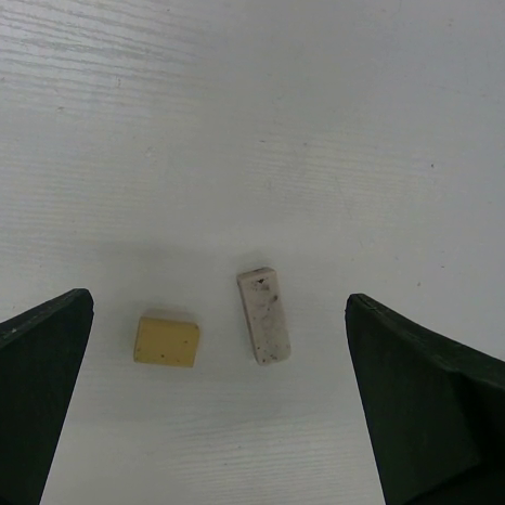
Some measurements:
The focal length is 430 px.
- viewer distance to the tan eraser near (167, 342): 223 millimetres
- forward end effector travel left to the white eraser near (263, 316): 40 millimetres
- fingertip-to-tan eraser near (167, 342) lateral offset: left by 29 millimetres
